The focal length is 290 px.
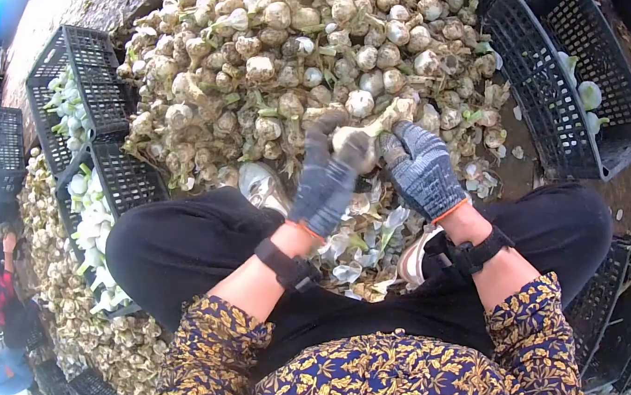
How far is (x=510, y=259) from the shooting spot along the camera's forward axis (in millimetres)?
247

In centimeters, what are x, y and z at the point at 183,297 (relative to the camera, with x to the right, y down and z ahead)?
(-14.9, 11.3, 28.6)

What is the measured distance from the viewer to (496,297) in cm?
25.2

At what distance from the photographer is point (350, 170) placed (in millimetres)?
285

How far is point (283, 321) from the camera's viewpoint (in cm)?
36.6

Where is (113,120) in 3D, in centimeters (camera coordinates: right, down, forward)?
(-58.2, -22.9, 65.7)

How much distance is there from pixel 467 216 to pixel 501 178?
46.8 centimetres

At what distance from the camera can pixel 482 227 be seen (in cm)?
26.2

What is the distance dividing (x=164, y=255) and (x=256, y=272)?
10.4 cm

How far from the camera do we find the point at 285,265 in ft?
0.97

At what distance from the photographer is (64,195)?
2.019 ft

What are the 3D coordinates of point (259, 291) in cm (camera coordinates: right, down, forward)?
(-5.9, 9.9, 28.9)

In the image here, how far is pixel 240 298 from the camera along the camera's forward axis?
0.28 metres

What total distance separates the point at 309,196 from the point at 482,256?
19.5 cm

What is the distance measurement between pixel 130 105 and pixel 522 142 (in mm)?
1150

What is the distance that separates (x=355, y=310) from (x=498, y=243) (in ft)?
0.73

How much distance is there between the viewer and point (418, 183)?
27.4 cm

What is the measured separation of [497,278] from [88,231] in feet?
2.83
